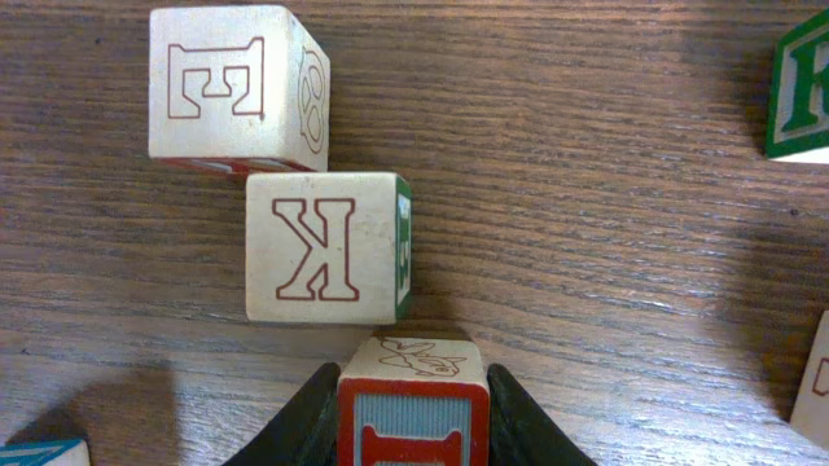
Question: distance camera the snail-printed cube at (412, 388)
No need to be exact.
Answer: roughly 78 millimeters

